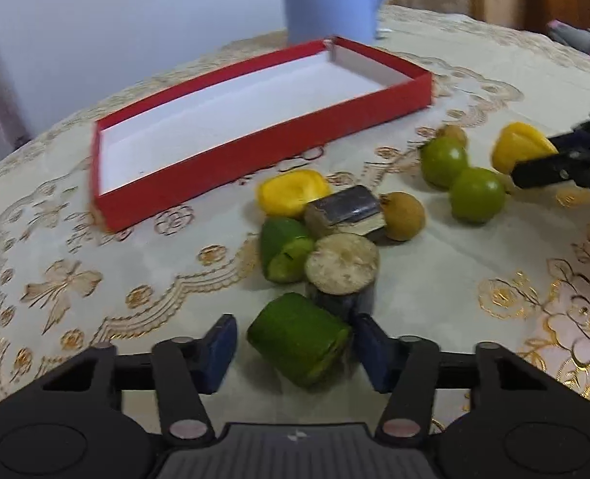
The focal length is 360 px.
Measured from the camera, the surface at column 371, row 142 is 11.5 in away.
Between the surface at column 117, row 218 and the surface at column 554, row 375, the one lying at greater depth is the surface at column 117, row 218.
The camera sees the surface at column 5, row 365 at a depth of 6.8 in.
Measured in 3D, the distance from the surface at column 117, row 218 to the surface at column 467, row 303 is 9.3 in.
